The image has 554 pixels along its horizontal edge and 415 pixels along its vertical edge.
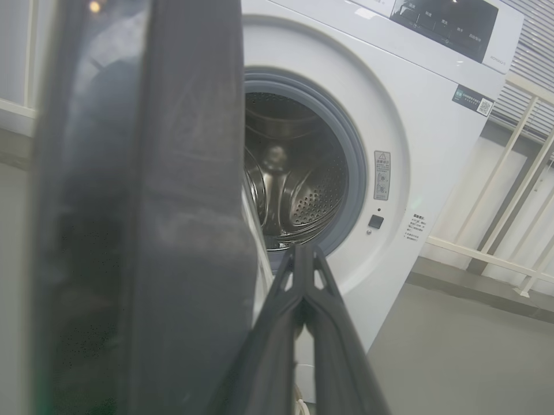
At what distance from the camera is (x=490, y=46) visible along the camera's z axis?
1.239 ft

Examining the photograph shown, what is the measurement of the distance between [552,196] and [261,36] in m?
1.698

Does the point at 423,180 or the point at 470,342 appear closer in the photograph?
the point at 423,180

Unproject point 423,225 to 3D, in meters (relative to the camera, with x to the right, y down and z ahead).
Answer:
(0.251, 0.030, 0.456)

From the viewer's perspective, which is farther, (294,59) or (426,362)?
(426,362)

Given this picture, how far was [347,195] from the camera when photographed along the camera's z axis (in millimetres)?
469

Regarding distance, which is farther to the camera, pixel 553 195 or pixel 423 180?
pixel 553 195

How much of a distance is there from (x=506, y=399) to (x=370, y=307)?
74.7 cm

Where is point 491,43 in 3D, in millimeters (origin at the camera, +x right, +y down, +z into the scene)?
(310, -240, 377)

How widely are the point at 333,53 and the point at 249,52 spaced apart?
0.387ft

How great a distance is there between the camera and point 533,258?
1.418 meters

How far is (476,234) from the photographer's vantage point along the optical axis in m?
1.476

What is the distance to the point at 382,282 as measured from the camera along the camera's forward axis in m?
0.492

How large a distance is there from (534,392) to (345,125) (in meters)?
1.164

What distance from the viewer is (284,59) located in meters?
0.414

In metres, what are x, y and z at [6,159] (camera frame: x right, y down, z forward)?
(-1.139, -0.201, 1.298)

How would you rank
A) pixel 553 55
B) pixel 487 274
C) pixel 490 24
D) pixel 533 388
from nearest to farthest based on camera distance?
pixel 490 24
pixel 533 388
pixel 553 55
pixel 487 274

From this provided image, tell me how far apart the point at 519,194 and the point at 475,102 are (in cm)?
136.2

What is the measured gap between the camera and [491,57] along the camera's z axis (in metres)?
0.379

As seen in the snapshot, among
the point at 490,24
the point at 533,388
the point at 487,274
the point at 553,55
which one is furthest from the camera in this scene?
the point at 487,274

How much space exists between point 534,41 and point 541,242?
1.047m

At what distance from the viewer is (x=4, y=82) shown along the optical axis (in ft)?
4.330

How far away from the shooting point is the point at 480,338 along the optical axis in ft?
3.468
